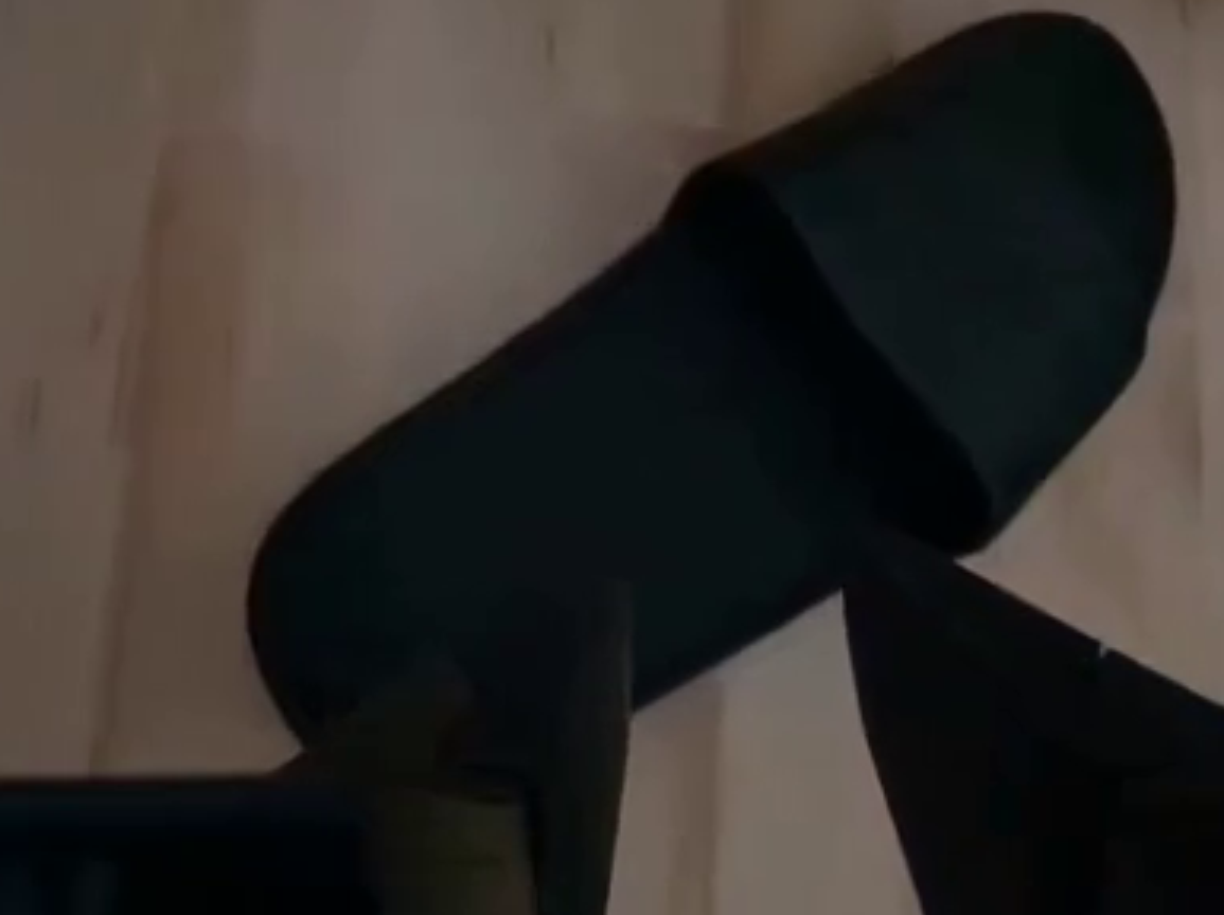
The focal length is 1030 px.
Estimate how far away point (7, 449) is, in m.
0.214
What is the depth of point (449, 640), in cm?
20.9
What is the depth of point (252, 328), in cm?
23.0
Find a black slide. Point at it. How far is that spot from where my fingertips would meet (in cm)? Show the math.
Where the fingertips would meet: at (742, 579), depth ~ 11.0 cm
Black slide: at (834, 370), depth ~ 21.4 cm
Ahead = object depth - fingertip depth = 21.4 - 11.0 = 10.4 cm
Right of the fingertips ~ 2.9 cm
Down from the fingertips ~ -2.5 cm
Straight-line distance = sqrt(ahead**2 + right**2 + down**2) = sqrt(10.4**2 + 2.9**2 + (-2.5)**2) = 11.1 cm
